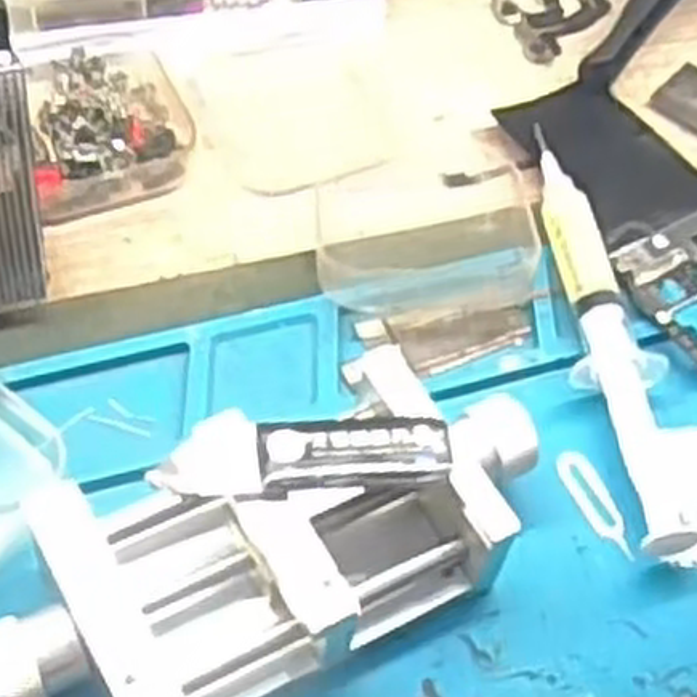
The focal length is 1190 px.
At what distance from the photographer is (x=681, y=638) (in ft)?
0.950

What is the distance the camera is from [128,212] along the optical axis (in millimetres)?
358

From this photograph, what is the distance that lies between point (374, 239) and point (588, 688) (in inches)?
5.64

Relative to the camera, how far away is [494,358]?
33.0 centimetres

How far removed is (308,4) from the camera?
416 mm

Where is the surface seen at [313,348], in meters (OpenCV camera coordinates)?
(-0.010, 0.000, 0.324)

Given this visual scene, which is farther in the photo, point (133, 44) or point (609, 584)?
point (133, 44)

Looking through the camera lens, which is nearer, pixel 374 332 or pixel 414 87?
pixel 374 332

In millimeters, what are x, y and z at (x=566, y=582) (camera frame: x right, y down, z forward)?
(54, 58, 296)

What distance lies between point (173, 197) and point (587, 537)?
160 mm

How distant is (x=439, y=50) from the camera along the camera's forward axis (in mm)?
416

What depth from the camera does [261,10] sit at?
41.1cm

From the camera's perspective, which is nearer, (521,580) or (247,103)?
(521,580)

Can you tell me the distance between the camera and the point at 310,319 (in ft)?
1.080

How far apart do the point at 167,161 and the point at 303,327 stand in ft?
0.261

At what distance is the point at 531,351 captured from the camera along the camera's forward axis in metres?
0.331

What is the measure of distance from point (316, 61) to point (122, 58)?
0.066 metres

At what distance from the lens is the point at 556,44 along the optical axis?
42.2 cm

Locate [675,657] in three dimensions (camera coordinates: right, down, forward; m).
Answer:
(0.078, 0.074, 0.287)

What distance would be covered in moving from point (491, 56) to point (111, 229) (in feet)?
0.495

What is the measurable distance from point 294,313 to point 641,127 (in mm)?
142

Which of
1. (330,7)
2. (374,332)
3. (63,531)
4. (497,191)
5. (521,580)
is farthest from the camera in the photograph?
(330,7)

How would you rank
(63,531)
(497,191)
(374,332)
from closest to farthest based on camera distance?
(63,531) < (374,332) < (497,191)
